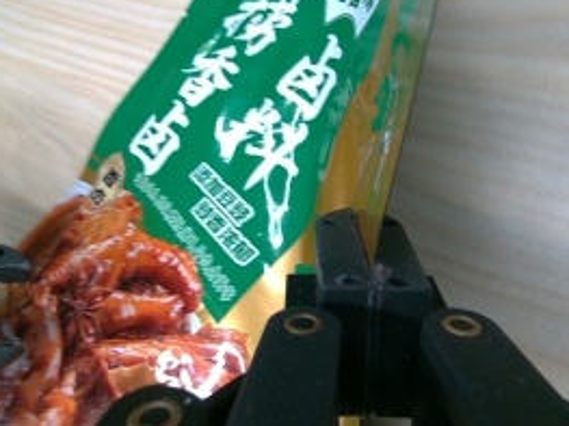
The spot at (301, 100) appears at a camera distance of 133 mm.
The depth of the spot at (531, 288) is 118 mm.
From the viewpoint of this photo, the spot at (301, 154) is 127 mm away.
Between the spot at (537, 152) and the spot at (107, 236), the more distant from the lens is the spot at (107, 236).
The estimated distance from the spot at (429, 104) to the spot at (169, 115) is 87 mm.
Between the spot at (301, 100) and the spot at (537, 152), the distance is 67 mm.
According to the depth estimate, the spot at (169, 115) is 165 mm from the camera.
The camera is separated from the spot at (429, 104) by 143 mm.
